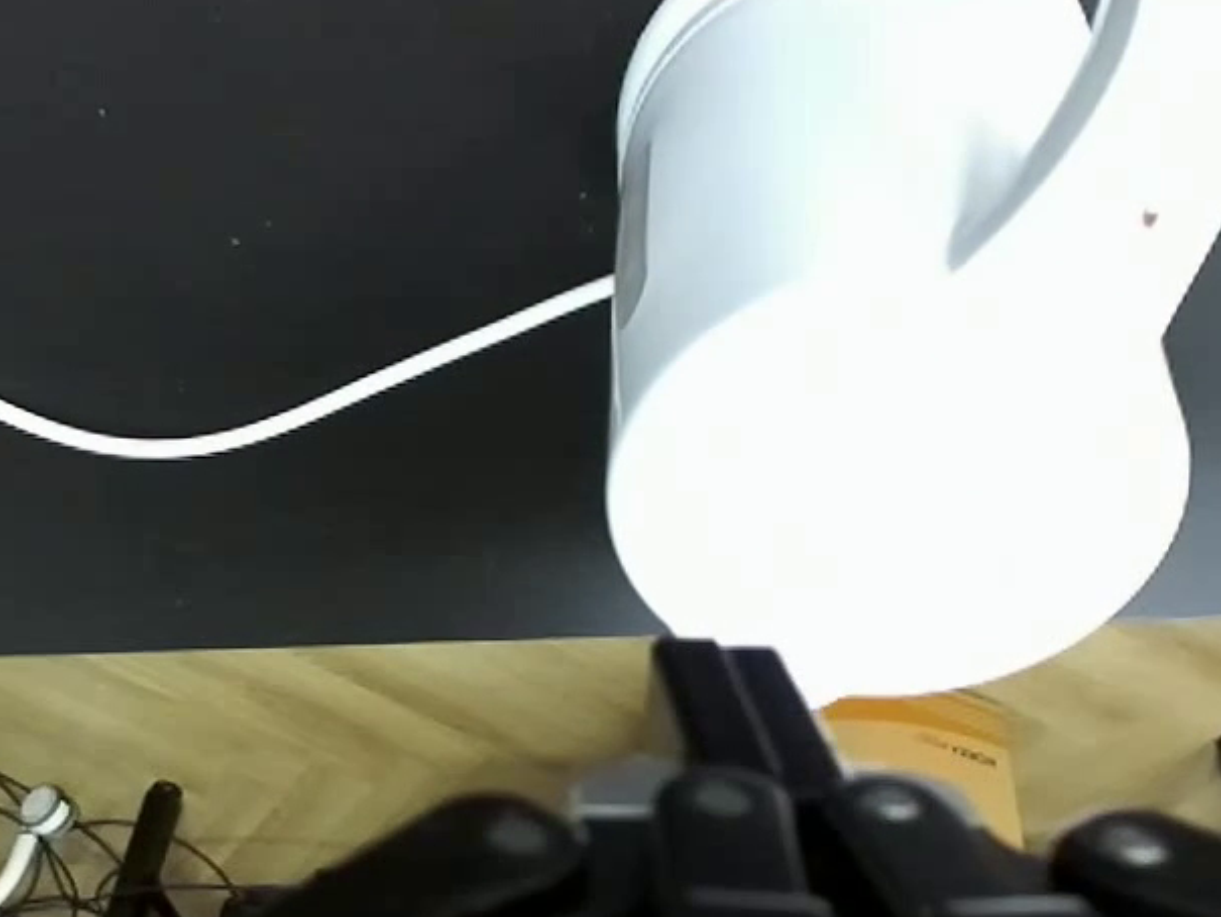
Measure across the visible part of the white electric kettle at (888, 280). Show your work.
True size ≈ 12.7 cm
Endpoints: (616, 274), (1189, 287)
Apparent size = sqrt((1189 - 616)^2 + (287 - 274)^2) = 573 px
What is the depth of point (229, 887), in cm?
234.5
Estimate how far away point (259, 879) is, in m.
2.320
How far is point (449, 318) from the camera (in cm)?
52.9
